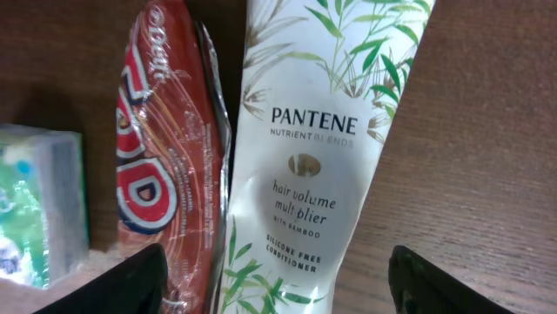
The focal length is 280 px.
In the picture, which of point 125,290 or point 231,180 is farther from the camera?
point 231,180

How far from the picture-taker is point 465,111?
12.1 cm

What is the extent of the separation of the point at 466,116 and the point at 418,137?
0.070 ft

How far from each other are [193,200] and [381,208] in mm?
86

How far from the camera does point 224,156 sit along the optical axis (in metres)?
0.124

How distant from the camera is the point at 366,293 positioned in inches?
5.53

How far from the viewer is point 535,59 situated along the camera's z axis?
0.115 m

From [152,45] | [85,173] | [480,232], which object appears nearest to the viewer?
[152,45]

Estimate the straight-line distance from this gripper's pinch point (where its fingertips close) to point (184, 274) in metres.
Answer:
0.053

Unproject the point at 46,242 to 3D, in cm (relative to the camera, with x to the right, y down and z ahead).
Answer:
(-10.3, 3.9, 12.5)

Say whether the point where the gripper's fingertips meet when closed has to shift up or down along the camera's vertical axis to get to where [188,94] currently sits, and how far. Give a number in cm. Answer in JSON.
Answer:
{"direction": "up", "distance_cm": 5.9}

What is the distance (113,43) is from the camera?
137 mm

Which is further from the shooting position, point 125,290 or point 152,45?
point 152,45

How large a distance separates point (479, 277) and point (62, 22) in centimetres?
23.7

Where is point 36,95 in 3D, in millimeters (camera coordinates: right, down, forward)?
(-125, -32, 146)

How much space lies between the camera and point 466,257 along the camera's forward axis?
132mm

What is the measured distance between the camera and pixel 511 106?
0.119 metres

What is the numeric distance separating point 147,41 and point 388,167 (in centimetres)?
11.4

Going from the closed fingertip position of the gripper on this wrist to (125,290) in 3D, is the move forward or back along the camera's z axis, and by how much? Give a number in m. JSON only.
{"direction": "back", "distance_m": 0.024}

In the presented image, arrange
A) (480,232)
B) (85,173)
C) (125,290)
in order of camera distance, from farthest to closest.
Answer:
(85,173), (480,232), (125,290)

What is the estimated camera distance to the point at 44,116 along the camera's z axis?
147 mm

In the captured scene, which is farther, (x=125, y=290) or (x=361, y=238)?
(x=361, y=238)

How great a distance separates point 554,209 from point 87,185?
226 millimetres

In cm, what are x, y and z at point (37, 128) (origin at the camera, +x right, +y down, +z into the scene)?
(-11.9, -1.4, 13.9)

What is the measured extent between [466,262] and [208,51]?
0.150 m

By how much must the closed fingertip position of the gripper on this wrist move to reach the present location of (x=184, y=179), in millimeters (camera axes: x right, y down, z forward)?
(-38, -25, 25)

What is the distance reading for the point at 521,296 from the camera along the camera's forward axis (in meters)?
0.131
